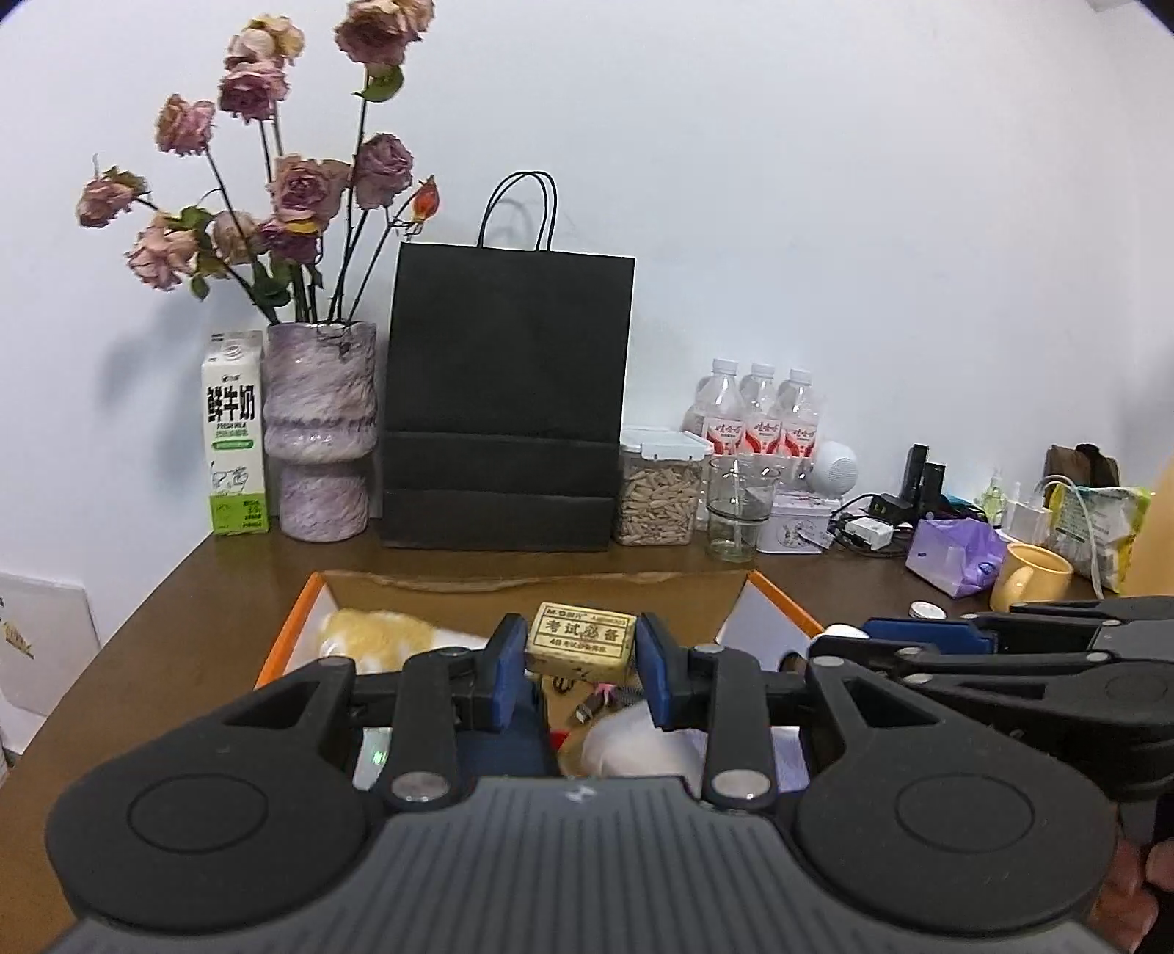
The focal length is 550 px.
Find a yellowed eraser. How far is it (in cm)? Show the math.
Pixel: (580, 637)
Edges: (575, 681), (586, 607)
Size in the image = √((586 - 575)² + (681 - 607)²) = 75 px
Real size ≈ 2.0 cm
Depth = focal length · real size / size in the image = 550 · 2.0 / 75 = 14.7 cm
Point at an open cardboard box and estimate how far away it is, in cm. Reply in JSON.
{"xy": [771, 595], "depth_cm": 38.8}
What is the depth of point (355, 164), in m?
0.403
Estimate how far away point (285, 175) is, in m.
0.366
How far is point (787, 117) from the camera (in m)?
0.626
